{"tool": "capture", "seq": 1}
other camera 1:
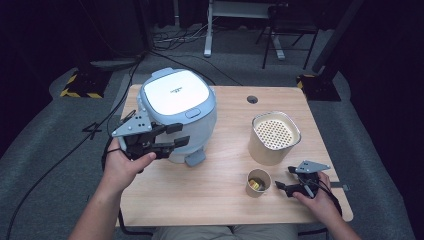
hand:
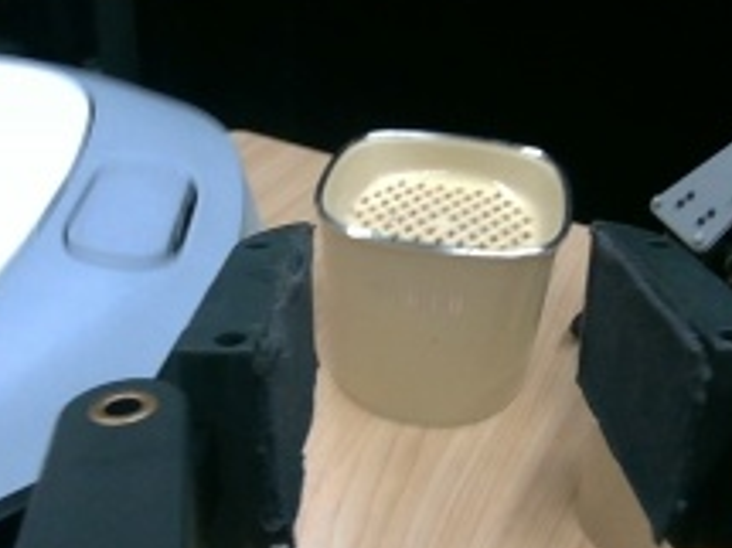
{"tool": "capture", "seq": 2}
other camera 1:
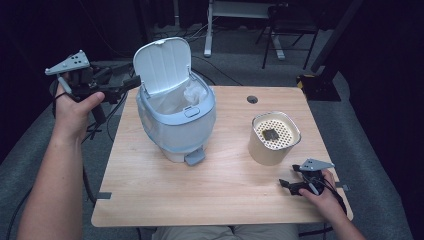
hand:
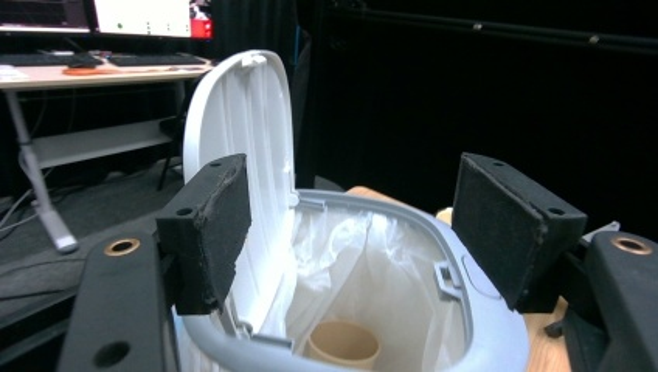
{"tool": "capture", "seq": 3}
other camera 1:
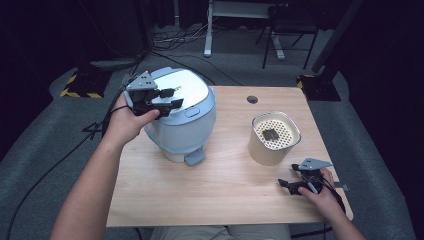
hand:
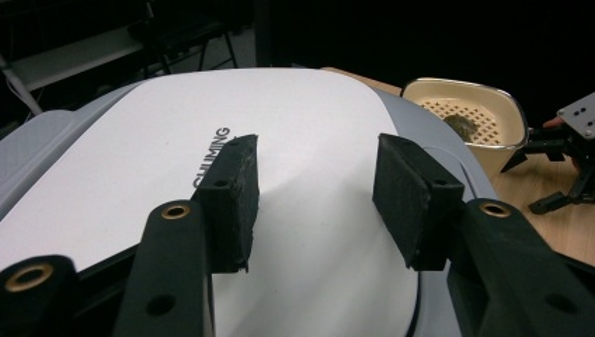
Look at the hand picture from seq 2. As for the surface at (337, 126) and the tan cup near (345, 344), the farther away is the surface at (337, 126).
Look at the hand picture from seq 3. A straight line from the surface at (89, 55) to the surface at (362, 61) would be 1452 mm long.
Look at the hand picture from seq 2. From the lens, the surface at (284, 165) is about 283 mm away.
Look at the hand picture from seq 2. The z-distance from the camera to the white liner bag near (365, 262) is 312 mm.
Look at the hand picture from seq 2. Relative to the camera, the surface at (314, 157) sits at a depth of 1836 mm.
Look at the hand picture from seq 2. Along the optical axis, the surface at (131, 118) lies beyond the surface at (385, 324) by 1664 mm.
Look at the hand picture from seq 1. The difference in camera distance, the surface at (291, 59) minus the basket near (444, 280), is 1096 mm.
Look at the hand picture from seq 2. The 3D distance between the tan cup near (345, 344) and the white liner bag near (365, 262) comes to 95 mm.
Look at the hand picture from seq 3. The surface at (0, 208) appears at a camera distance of 107 mm.
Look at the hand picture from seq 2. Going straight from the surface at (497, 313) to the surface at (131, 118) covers 2249 mm.
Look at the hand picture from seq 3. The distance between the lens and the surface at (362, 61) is 1377 mm.
